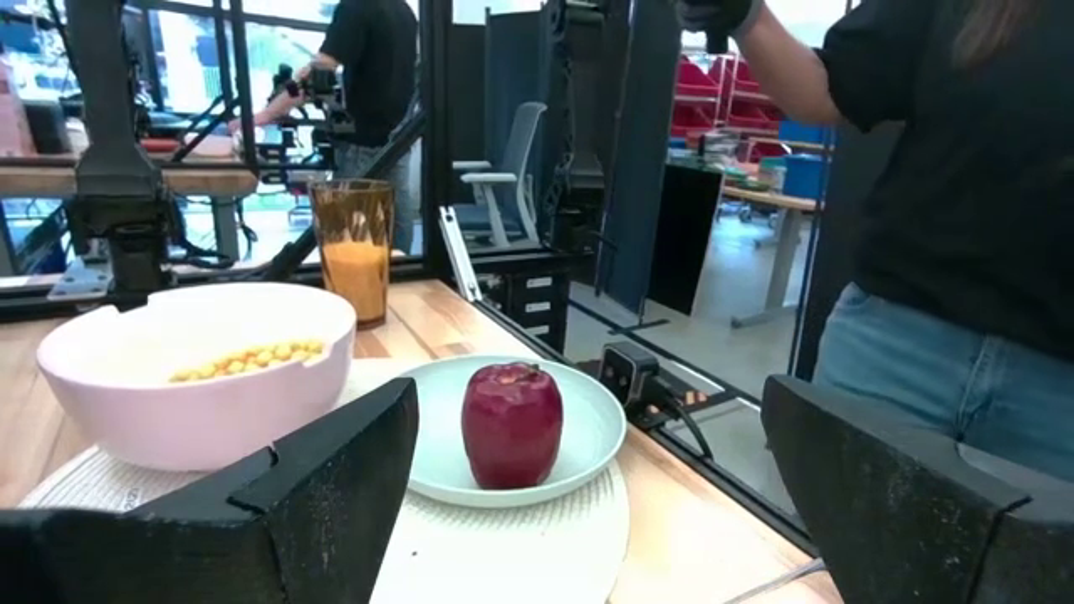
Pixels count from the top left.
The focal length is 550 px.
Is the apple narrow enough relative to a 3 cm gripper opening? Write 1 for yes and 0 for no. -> 0
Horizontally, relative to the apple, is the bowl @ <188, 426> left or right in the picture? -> left
